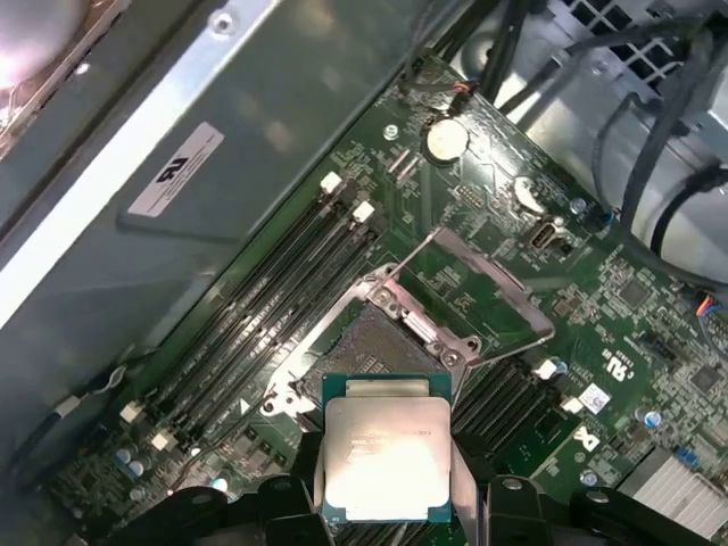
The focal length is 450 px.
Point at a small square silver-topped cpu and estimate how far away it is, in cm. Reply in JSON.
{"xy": [385, 443], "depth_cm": 15.1}
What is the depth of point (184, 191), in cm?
13.2
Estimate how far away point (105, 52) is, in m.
0.08
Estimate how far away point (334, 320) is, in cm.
23.0
